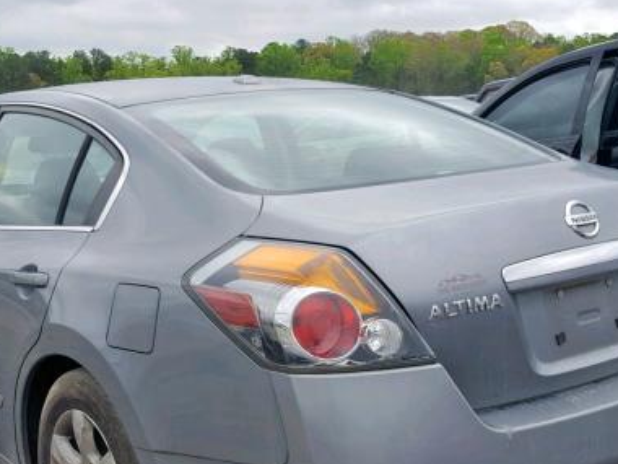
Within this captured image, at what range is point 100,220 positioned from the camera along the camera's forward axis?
2972mm

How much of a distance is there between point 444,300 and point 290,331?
37cm

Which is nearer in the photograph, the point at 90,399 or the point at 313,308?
the point at 313,308

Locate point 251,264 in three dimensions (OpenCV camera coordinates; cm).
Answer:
(-13, 8, 242)

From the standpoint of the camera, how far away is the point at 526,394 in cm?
248

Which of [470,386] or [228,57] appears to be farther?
[228,57]

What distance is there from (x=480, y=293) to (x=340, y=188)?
543mm

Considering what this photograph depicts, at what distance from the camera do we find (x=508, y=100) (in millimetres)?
7166

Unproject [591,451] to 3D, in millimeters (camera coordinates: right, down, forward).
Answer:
(667, 519, 2472)

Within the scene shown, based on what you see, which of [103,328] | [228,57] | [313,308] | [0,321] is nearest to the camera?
[313,308]

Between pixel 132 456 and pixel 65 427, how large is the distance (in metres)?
0.40

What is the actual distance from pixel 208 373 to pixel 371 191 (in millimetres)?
690

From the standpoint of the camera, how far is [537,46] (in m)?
36.3

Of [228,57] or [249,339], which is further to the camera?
[228,57]

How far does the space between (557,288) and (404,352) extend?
48 cm

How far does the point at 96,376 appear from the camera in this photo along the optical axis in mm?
2720

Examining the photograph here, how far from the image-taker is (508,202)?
8.66ft

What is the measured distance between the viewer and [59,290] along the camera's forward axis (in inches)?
115

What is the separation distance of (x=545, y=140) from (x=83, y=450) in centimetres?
450

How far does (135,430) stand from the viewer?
2.59 metres

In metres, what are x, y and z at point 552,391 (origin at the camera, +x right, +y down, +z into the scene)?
(0.59, 0.39, 2.53)

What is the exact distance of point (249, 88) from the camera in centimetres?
364

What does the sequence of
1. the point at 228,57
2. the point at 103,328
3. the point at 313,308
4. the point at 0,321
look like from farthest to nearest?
the point at 228,57 → the point at 0,321 → the point at 103,328 → the point at 313,308
